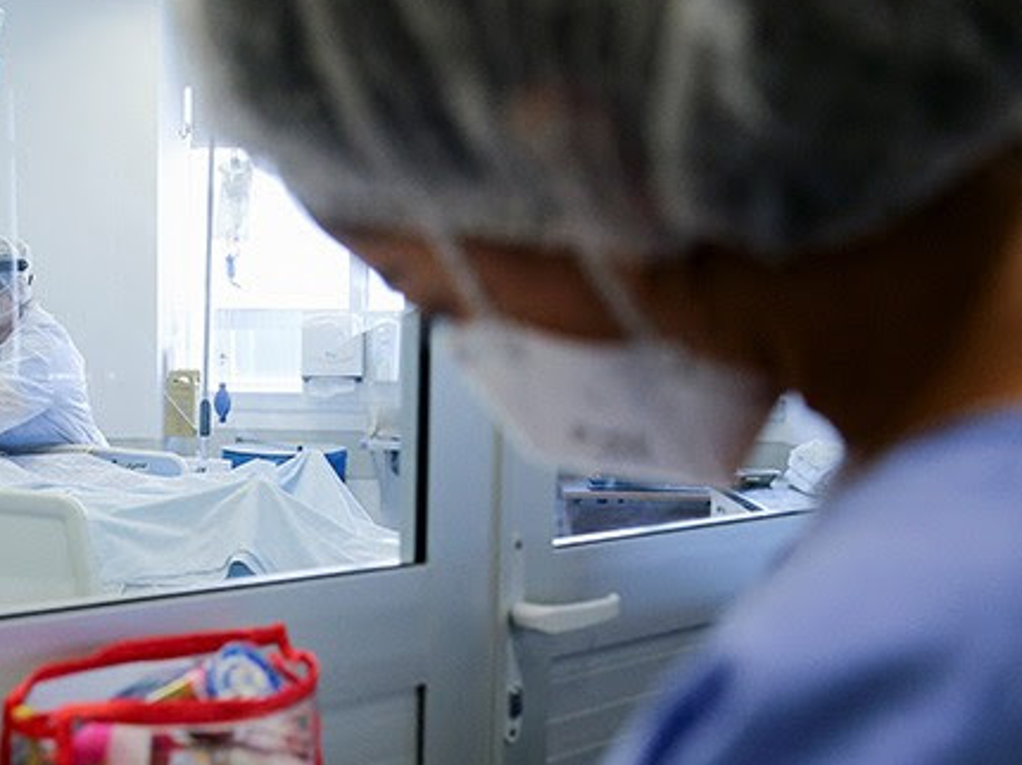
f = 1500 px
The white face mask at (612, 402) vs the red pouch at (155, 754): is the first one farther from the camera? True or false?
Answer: False.
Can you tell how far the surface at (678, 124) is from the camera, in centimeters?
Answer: Along the camera's viewing axis, the surface at (678, 124) is 44.4cm out.
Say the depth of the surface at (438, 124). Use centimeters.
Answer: The estimated depth of the surface at (438, 124) from the camera is 48.7cm.
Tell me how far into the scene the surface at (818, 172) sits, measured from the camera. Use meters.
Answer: The range from the camera to the surface at (818, 172) is 0.443m.
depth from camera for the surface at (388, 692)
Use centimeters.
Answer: The range from the camera to the surface at (388, 692) is 108.6cm.
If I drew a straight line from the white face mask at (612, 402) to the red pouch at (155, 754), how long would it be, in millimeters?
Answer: Measured point to point, the white face mask at (612, 402) and the red pouch at (155, 754) are 363mm apart.
